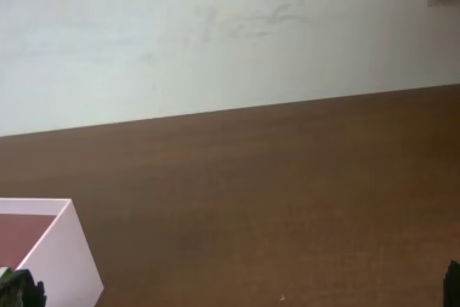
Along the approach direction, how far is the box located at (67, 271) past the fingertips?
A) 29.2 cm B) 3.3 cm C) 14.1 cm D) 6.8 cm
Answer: C
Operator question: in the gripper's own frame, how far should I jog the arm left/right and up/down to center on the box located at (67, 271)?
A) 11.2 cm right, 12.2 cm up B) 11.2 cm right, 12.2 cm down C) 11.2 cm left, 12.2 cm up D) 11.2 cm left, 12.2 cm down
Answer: D
